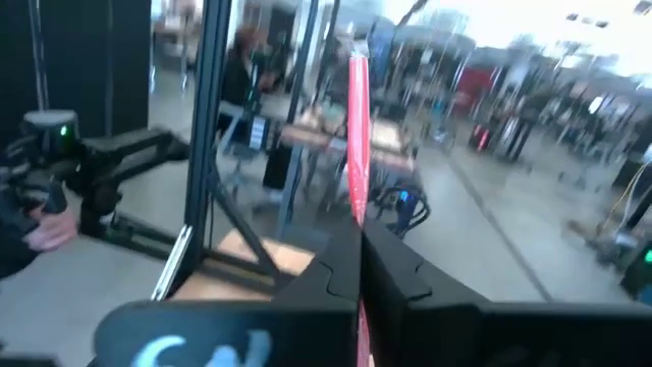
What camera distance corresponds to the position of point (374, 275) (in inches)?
3.17

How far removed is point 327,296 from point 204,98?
1.433 ft

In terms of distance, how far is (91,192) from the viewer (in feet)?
2.40

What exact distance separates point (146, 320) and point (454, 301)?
49 mm

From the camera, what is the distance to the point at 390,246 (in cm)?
8.3

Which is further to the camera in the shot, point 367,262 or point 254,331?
point 367,262

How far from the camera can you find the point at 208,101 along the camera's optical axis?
44.4cm

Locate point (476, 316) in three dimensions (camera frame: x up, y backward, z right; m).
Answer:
(-0.016, -0.040, 0.018)

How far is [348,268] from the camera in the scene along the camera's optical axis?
0.233ft

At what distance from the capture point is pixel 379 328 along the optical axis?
0.256 ft

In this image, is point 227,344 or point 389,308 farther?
point 389,308

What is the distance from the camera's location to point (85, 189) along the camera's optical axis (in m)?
0.73

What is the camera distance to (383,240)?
87mm

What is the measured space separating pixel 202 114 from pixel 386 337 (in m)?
0.44

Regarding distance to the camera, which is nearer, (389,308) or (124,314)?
(124,314)

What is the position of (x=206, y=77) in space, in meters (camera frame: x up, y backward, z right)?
(0.133, -0.431, -0.155)

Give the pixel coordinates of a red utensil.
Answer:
[358, 112]
